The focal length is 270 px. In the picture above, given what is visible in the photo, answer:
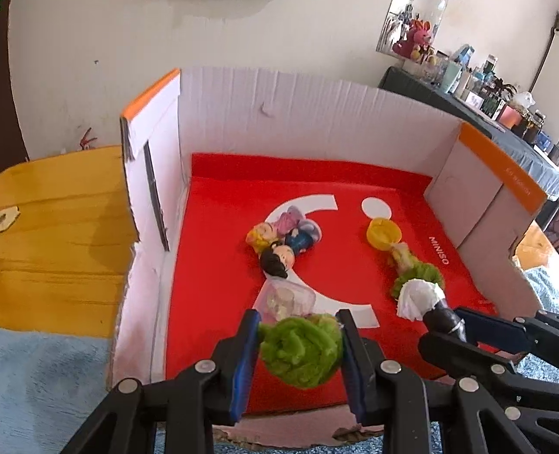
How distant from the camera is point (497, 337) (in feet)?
0.346

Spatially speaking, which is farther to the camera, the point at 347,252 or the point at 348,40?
the point at 348,40

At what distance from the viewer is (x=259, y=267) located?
183mm

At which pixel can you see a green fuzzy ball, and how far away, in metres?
(300, 357), 0.082 metres

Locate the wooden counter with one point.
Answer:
[37, 226]

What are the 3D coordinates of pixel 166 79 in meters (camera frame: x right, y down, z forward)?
(-0.075, -0.097, 0.143)

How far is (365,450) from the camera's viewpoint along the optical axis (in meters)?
0.103

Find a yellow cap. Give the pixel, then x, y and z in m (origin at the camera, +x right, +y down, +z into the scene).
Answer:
(384, 232), at (0.089, 0.004, 0.215)

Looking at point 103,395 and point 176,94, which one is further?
point 176,94

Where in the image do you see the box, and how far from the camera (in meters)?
(289, 113), 0.213 meters

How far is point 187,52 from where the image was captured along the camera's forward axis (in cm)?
86.5

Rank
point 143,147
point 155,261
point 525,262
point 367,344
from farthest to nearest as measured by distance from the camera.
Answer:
point 525,262 > point 155,261 > point 143,147 > point 367,344

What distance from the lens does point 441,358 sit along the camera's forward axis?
0.105 m

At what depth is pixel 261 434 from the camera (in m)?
0.080

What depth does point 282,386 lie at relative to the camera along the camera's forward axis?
12.4cm

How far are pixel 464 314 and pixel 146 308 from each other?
0.184 meters

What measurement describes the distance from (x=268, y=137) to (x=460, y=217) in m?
0.204

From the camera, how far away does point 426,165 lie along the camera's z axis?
25.4 cm

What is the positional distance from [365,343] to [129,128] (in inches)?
5.06

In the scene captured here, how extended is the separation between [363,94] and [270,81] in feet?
0.265

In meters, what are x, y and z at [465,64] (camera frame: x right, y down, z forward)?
(0.941, -0.889, 0.951)
